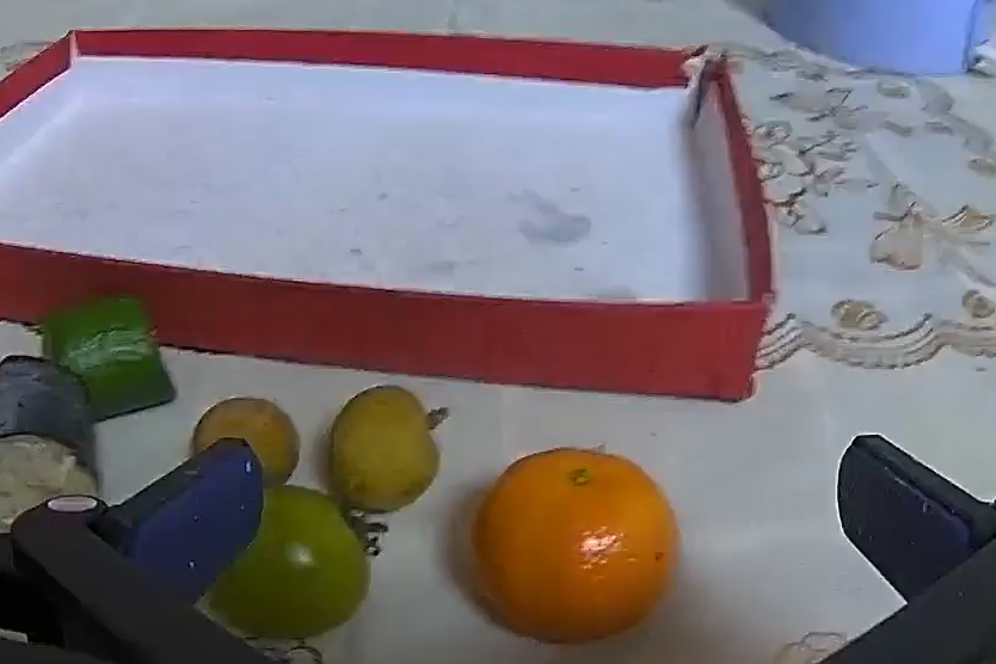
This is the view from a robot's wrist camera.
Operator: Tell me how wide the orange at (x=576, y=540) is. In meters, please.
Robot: 0.041 m
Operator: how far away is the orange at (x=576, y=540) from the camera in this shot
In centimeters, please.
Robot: 16.4 cm
